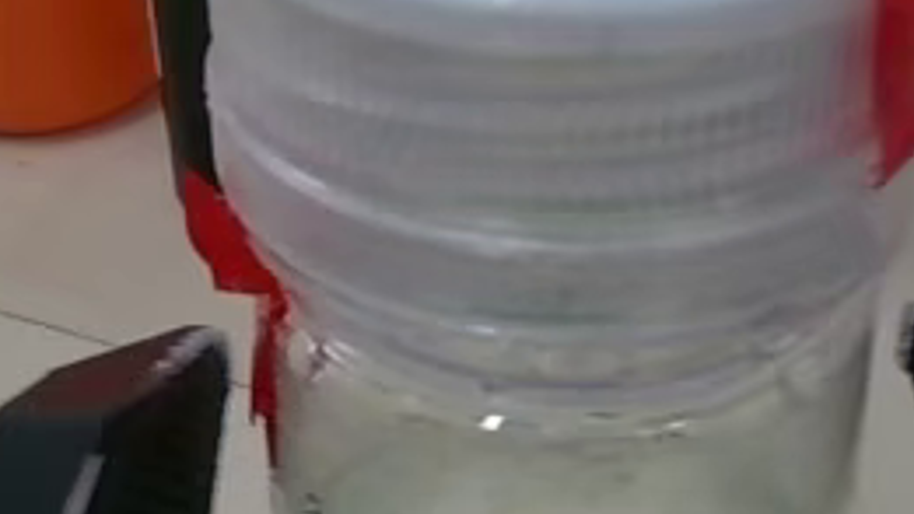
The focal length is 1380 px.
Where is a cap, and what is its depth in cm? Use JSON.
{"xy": [544, 92], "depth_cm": 6.0}
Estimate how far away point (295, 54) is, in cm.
6.5
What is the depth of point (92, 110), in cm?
42.2
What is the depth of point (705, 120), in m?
0.061
